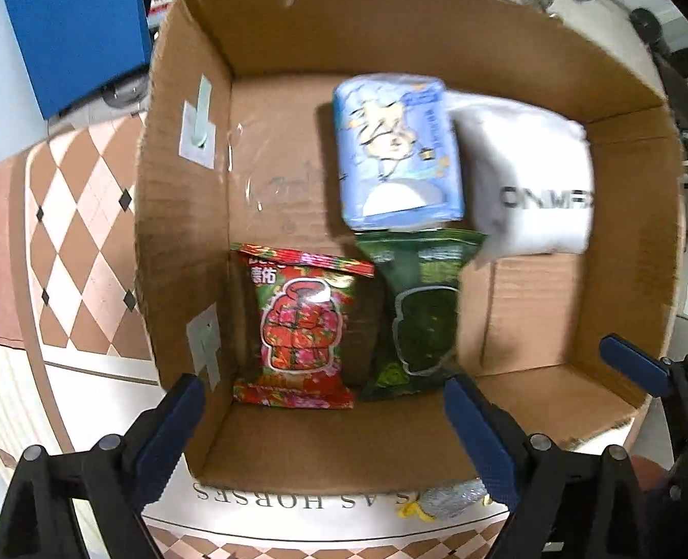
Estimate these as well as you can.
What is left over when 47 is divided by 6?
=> 5
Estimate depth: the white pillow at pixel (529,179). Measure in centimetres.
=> 16.2 cm
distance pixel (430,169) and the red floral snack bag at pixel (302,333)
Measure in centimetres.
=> 12.7 cm
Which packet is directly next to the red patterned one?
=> the dark green packet
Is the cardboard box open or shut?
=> open
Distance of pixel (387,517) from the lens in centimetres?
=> 25.5 cm
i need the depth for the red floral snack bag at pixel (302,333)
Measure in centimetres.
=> 19.6 cm
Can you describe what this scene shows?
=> A cardboard box holds a red patterned packet, a dark green packet, a light blue package and a white item with dark lettering. Dark gripper fingers reach in from the lower part of the view. Around the box is a surface with a brown and cream diamond pattern, and a blue object is at the upper left.
